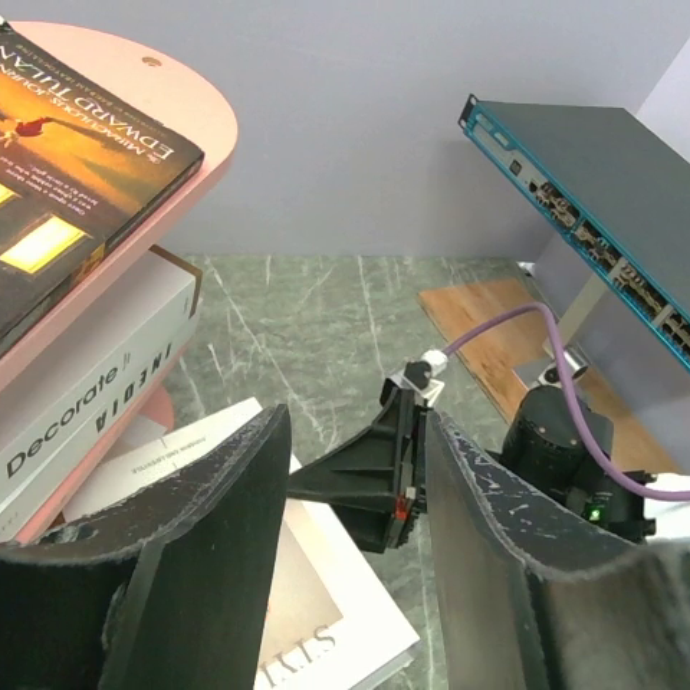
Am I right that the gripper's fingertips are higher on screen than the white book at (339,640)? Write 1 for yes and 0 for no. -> 1
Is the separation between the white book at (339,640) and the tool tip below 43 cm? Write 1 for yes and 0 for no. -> 1
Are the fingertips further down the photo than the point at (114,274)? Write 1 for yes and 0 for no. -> 1
